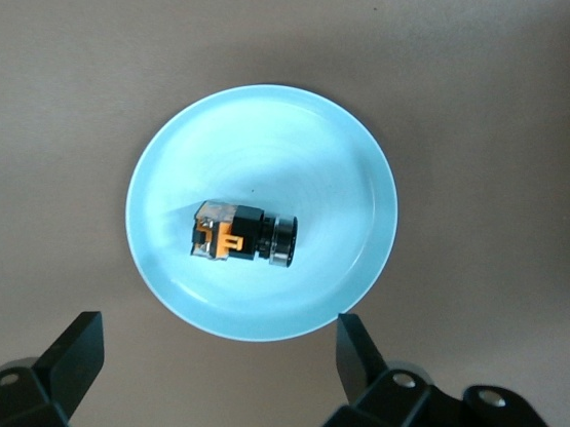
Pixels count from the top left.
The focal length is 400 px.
> How much left-right adjustment before the fingers are lined up with the light blue plate at (x=324, y=160)? I need it in cm.
Right 6.5 centimetres.
> How much left-right adjustment before the fingers are lined up with the orange switch at (x=244, y=237)? I need it in cm.
Right 1.0 centimetres.
> How far ahead of the fingertips, along the approach axis, is the orange switch at (x=244, y=237)? I need it in cm.
8.9 centimetres.
